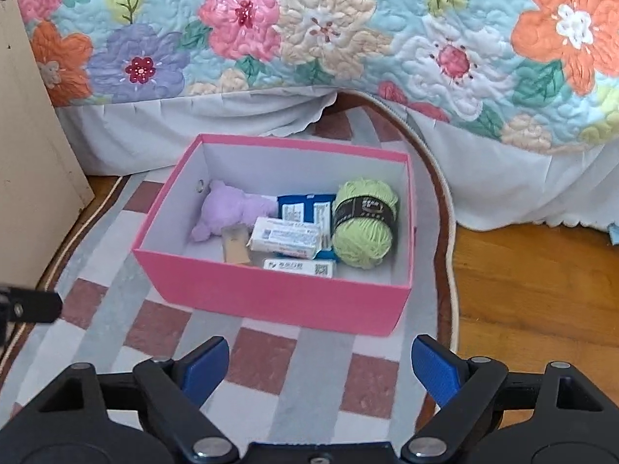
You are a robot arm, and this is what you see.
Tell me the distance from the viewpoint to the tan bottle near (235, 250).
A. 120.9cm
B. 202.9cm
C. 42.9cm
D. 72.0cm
C
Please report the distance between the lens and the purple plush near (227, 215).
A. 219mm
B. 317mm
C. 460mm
C
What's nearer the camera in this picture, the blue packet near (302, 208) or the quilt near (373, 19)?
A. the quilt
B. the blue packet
A
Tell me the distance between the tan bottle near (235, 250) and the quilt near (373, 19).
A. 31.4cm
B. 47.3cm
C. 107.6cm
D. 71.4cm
A
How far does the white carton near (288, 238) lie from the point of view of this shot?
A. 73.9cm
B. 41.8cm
B
